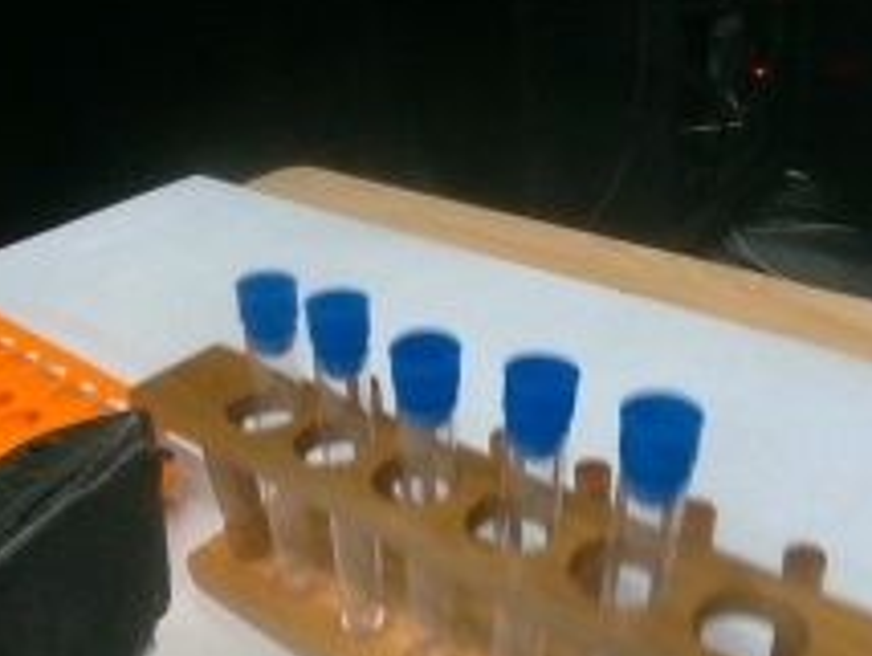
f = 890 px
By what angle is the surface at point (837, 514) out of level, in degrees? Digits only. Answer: 0
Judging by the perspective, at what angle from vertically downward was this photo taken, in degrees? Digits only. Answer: 62
